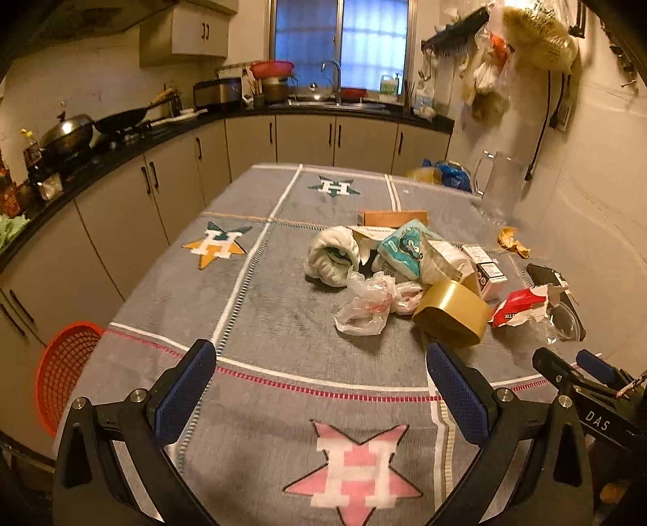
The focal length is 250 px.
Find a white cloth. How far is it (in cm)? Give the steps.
Position in the image: (324, 264)
Opposite edges: (323, 281), (347, 228)
Apparent size = √((347 - 323)² + (281 - 228)²) = 58 px
Physical size ≈ 6.3 cm
Distance = focal length × physical size / apparent size = 250 × 6.3 / 58 = 27.2 cm
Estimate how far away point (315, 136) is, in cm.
136.0
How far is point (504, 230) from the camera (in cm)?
38.9
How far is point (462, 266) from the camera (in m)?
0.203
